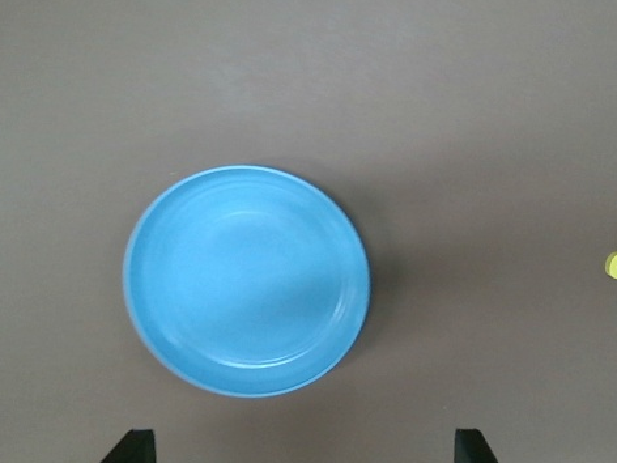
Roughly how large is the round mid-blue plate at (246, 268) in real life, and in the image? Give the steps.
Actual size ≈ 19.8 cm
Opposite edges: (123, 281), (369, 281)
Size in pixels = 369 - 123 = 246 px
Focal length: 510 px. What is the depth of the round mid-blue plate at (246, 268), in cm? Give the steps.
Depth = focal length × actual size / size in pixels = 510 × 19.8 / 246 = 41.0 cm
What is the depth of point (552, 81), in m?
0.399
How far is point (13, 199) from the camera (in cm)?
41.6
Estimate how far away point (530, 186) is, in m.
0.419
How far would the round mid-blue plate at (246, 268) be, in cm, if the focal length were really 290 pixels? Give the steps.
Depth = focal length × actual size / size in pixels = 290 × 19.8 / 246 = 23.3 cm
